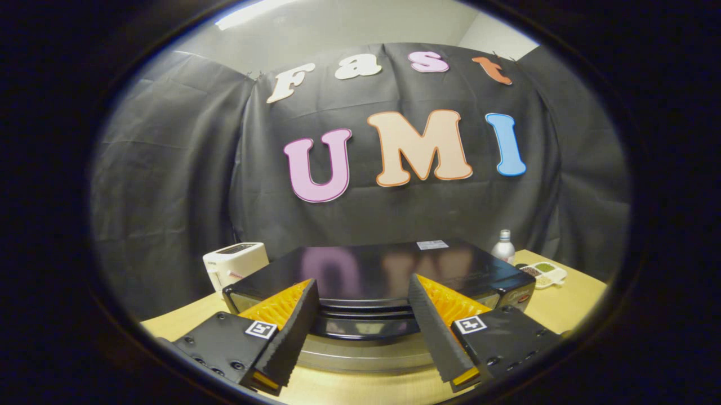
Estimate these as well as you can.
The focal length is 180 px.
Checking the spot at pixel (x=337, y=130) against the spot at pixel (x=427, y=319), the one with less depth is the spot at pixel (x=427, y=319).
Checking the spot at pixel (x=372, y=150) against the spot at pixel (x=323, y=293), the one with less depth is the spot at pixel (x=323, y=293).
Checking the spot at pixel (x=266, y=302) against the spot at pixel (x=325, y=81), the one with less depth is the spot at pixel (x=266, y=302).
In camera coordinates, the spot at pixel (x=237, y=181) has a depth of 73.5 cm.
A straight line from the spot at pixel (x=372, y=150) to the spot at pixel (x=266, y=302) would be 61.1 cm long.
